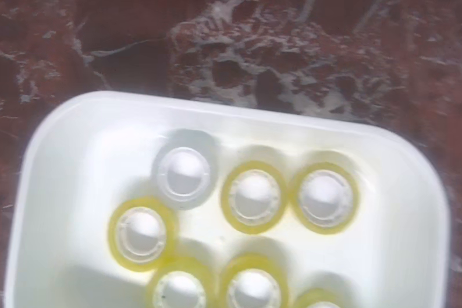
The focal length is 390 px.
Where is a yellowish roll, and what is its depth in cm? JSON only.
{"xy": [141, 223], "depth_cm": 29.3}
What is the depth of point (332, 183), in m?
0.272
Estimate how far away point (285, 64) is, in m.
0.293
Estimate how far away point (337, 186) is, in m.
0.272
